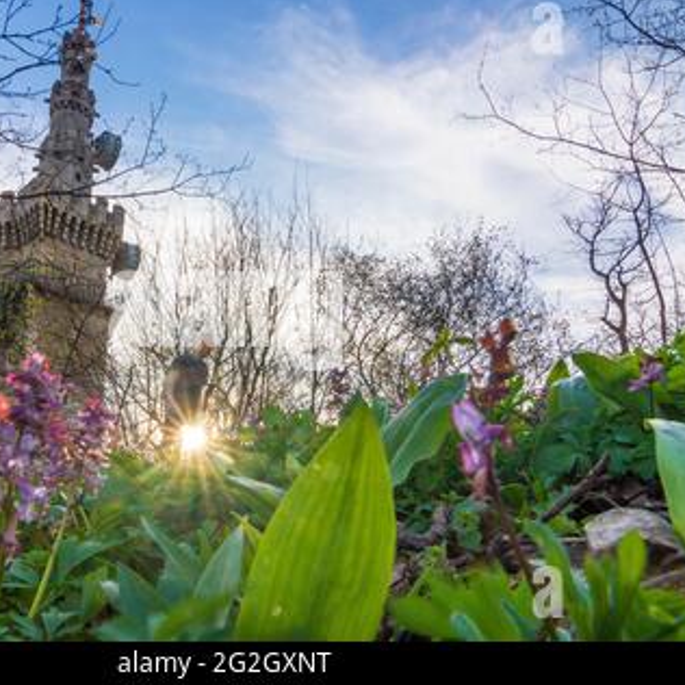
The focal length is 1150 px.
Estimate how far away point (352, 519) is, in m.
0.379
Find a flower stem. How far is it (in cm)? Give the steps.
Pixel: (46, 573)
Edges: (31, 618), (63, 519)
Span in the image = √((63 − 31)² + (618 − 519)²) = 104 px
Real span ≈ 4.6 cm
Distance = focal length × real span ÷ span in the image = 1150 × 4.6 ÷ 104 = 50.9 cm
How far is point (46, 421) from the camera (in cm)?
42.4
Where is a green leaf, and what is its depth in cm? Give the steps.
Pixel: (328, 547)
Edges: (291, 640), (373, 417)
Span in the image = √((373 − 291)² + (640 − 417)²) = 238 px
Real span ≈ 7.8 cm
Distance = focal length × real span ÷ span in the image = 1150 × 7.8 ÷ 238 = 37.7 cm
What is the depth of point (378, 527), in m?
0.381
